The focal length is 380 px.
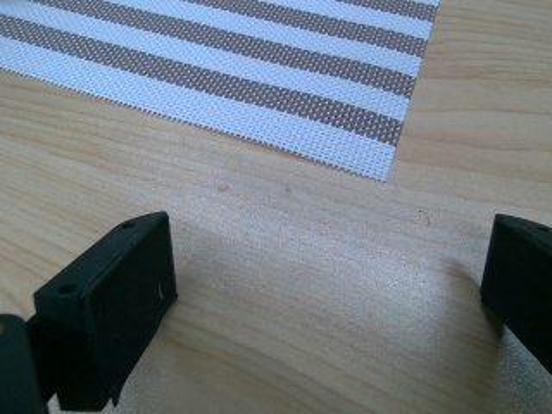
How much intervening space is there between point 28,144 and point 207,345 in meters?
0.093

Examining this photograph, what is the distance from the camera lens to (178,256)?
0.356 ft

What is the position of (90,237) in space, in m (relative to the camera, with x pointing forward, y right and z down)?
(0.112, -0.054, 0.009)

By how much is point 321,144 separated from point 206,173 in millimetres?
39

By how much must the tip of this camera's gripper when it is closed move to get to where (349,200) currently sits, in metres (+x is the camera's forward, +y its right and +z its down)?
(0.002, 0.008, -0.008)

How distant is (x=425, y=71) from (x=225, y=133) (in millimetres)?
79

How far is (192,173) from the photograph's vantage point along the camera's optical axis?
121mm

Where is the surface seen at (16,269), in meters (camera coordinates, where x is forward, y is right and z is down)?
(0.109, -0.073, 0.018)

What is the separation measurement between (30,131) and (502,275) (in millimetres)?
149

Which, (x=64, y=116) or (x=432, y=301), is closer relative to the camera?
(x=432, y=301)

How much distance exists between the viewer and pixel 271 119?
0.130m

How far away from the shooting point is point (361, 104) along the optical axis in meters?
0.132

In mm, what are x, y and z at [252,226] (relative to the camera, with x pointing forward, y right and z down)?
(111, -7, 6)

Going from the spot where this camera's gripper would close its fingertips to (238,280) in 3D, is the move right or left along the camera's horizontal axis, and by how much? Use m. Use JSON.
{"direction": "left", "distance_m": 0.025}

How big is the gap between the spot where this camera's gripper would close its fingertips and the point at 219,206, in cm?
3.3

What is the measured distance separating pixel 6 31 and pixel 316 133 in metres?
0.135

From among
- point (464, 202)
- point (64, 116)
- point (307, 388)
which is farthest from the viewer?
point (64, 116)

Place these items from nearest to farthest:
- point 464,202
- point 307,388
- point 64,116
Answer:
point 307,388
point 464,202
point 64,116

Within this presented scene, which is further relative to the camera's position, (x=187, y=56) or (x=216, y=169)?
(x=187, y=56)

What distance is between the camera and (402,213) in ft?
0.366

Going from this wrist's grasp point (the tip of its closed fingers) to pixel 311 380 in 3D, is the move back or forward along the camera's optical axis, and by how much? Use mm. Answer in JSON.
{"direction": "back", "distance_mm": 20}

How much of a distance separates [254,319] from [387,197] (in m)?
0.054

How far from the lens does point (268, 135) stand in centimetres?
12.7

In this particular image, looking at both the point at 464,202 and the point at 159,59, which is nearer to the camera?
the point at 464,202

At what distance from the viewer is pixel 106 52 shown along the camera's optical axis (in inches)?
5.88

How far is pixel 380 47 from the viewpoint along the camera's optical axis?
145 millimetres

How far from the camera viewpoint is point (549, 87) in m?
0.133
